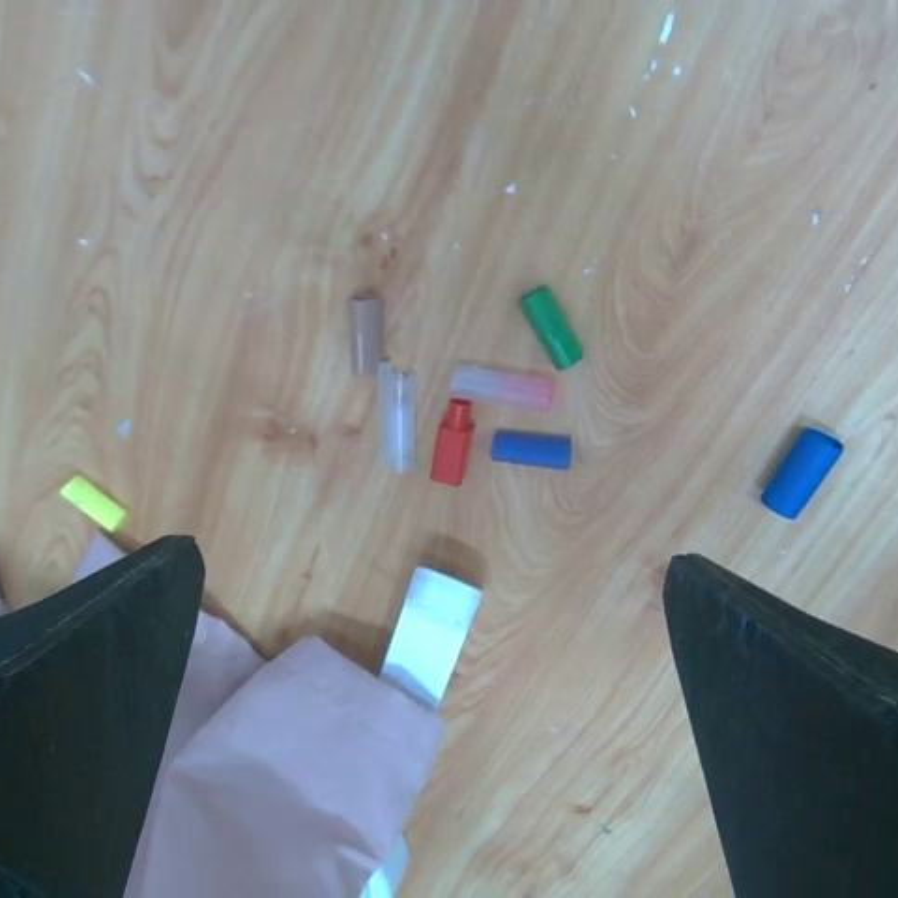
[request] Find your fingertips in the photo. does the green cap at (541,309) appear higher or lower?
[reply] In the photo, the green cap at (541,309) appears higher than the fingertips.
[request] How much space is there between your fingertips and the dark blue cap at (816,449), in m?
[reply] 0.189 meters from the fingertips.
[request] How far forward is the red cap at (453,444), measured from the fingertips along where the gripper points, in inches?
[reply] 5.0 inches ahead.
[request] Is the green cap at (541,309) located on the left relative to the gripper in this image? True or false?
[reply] false
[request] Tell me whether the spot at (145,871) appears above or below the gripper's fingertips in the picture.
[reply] The spot at (145,871) appears below the gripper's fingertips in the picture.
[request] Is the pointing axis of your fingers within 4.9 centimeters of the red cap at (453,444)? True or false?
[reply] false
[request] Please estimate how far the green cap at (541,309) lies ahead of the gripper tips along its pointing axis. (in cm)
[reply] 14.7 centimeters along the approach axis.
